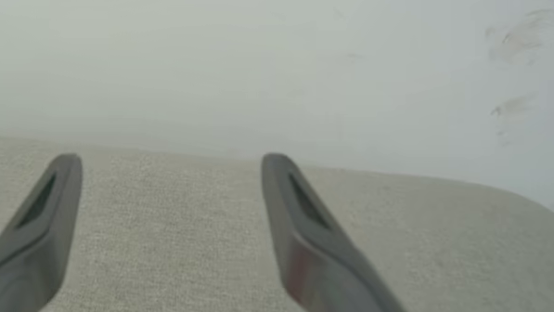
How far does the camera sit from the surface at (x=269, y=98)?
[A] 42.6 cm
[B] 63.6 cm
[B] 63.6 cm
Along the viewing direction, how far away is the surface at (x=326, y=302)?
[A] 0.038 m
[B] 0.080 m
[B] 0.080 m
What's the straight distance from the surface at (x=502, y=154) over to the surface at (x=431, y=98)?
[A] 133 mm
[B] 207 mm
[A] 133 mm
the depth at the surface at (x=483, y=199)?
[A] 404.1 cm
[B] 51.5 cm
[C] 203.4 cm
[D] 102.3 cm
[B] 51.5 cm
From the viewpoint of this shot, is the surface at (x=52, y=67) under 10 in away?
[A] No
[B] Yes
[A] No
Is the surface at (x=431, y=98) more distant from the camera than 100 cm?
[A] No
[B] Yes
[A] No
